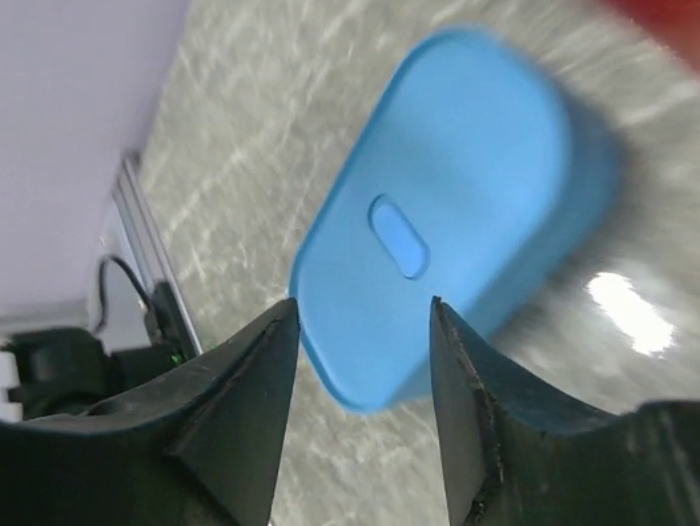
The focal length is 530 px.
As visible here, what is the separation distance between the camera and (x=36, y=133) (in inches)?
23.57

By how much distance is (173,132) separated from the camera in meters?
0.563

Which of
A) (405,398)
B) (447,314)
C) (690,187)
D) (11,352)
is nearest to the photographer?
(447,314)

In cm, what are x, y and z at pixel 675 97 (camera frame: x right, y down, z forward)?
(12.6, -6.4, 19.2)

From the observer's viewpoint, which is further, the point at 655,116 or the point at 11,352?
the point at 11,352

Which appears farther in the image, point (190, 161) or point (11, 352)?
point (190, 161)

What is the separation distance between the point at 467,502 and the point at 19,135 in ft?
2.172

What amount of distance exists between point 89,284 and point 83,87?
0.333 metres

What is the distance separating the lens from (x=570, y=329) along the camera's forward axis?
229 millimetres

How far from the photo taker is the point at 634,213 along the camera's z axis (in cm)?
20.6

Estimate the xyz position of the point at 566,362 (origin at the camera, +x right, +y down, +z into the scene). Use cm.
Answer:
(9.7, 4.5, 23.1)

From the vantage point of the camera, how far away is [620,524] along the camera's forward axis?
3.7 centimetres

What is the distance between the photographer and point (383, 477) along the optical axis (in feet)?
1.069

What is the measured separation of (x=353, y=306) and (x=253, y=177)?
0.209 meters

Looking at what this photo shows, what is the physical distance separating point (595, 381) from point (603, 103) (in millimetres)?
119

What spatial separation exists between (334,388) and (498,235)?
12.9 centimetres

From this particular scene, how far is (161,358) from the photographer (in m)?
0.515

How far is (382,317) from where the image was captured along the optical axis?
25.1cm

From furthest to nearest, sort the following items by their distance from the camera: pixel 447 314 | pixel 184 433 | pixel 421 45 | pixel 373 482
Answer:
1. pixel 373 482
2. pixel 421 45
3. pixel 447 314
4. pixel 184 433

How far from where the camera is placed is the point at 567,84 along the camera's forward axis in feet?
0.740

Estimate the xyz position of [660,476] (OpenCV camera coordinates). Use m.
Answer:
(0.019, 0.013, 0.032)

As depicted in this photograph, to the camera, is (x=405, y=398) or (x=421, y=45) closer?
(x=421, y=45)

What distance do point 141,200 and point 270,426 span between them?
0.577 meters
